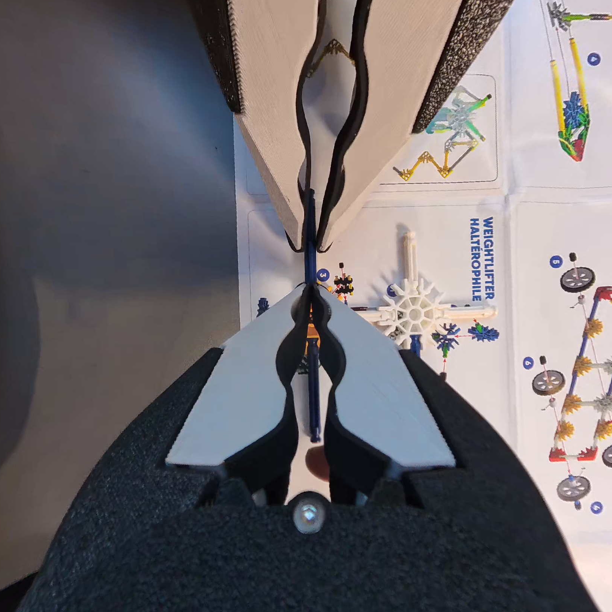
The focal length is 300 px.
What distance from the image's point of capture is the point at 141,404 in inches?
6.28

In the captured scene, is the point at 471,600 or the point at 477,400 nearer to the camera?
the point at 471,600

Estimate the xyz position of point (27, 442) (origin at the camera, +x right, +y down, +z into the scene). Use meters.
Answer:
(-0.145, 0.073, 0.159)

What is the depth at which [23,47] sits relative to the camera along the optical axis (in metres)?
0.17

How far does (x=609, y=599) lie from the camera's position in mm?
151

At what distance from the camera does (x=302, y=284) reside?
0.485 feet

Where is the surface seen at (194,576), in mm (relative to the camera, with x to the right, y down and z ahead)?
(-16, 40, 43)

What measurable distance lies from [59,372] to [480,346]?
224mm

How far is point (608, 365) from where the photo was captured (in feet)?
0.52

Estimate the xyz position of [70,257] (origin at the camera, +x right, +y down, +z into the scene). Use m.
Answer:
(-0.122, -0.024, 0.163)

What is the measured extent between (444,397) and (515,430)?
118 mm

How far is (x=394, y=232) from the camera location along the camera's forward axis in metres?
0.16

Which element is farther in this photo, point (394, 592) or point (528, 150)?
point (528, 150)

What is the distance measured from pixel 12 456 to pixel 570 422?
29.7 cm

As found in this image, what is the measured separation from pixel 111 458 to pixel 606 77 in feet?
0.89

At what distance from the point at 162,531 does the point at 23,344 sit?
16.8 cm

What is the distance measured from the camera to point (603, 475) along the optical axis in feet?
0.51

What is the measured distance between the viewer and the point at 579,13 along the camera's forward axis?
0.16m

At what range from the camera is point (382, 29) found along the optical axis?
8.8 cm

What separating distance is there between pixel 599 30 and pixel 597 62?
0.02m
